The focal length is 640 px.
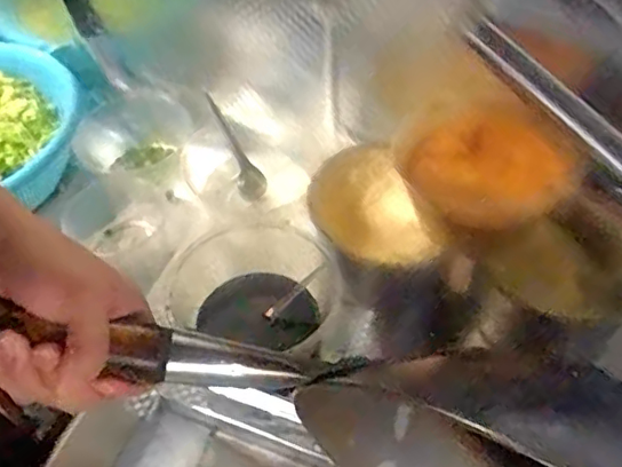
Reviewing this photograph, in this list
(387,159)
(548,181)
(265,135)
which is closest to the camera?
(548,181)

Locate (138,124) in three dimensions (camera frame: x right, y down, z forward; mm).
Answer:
(-239, -151, 884)

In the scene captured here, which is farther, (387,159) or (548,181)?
(387,159)

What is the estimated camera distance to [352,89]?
2.496 feet

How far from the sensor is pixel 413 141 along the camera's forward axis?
71.9cm

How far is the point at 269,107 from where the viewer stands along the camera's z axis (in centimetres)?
83.1

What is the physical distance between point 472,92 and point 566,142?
0.10m

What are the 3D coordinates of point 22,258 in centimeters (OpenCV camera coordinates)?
(-16.4, 1.4, 36.1)

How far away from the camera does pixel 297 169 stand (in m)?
0.81

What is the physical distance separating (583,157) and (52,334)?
49.2cm

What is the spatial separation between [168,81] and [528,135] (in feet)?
1.56

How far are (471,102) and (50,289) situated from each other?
1.495ft

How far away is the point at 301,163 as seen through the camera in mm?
814

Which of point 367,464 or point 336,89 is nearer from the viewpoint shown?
point 367,464

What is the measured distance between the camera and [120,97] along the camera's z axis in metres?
0.88

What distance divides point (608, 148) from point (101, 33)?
2.026 ft

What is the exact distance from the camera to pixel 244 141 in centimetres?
84.2

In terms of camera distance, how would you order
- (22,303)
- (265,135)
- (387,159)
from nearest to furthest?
(22,303)
(387,159)
(265,135)

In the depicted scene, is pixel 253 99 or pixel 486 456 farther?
pixel 253 99

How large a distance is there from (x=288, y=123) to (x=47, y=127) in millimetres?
333

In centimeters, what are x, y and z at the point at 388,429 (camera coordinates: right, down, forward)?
(6.9, 17.6, 57.6)

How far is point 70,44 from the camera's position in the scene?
841mm

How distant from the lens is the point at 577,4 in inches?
23.39
